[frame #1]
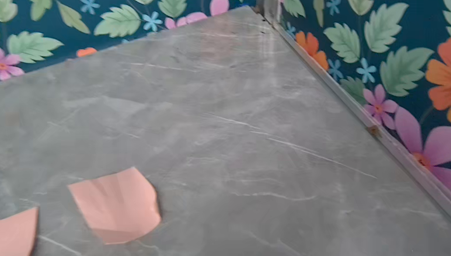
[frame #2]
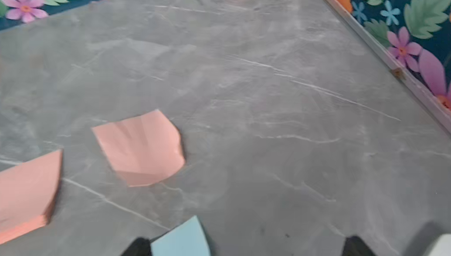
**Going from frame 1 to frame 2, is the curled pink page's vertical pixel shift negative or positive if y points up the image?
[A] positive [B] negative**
A

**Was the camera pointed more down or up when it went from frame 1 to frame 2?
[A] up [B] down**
B

